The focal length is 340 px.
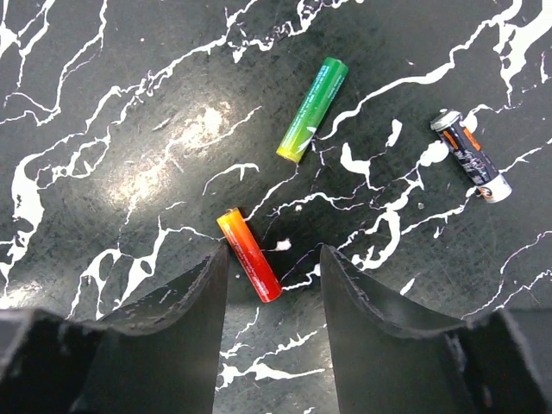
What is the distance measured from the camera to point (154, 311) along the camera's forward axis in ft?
0.25

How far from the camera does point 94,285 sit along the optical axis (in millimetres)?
162

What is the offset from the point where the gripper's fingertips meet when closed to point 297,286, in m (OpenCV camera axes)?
(0.010, 0.016, 0.007)

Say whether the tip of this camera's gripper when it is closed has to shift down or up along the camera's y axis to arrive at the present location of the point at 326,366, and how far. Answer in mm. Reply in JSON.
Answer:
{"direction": "down", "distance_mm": 56}

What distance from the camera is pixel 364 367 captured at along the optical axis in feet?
0.24

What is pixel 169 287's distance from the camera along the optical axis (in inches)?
3.75

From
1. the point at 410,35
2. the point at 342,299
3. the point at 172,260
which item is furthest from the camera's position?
the point at 172,260

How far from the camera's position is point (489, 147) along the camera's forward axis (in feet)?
0.46

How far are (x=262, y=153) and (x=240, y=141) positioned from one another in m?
0.01

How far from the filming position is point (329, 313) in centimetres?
11.8

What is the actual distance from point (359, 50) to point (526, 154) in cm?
8.3

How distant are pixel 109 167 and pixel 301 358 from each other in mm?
126

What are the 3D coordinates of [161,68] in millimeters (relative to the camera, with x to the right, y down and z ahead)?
(-50, -61, 144)

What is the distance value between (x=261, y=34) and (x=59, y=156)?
0.10 metres

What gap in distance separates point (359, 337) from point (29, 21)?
0.589 ft

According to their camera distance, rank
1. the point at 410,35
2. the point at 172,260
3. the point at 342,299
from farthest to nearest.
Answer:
the point at 172,260 > the point at 410,35 > the point at 342,299

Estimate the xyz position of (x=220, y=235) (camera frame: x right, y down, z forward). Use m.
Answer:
(-0.027, 0.011, 0.154)

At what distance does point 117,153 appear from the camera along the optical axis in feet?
0.49

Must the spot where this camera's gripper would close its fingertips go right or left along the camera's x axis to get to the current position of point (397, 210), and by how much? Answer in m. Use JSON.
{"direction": "right", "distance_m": 0.053}

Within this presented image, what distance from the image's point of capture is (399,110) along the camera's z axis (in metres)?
0.14

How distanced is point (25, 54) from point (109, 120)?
0.04 meters

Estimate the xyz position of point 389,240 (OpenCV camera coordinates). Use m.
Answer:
(0.049, 0.013, 0.150)

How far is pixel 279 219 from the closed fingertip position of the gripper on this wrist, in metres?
0.02

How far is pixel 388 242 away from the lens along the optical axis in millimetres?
151

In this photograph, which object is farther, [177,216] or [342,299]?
[177,216]

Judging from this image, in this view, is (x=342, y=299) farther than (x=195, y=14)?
No
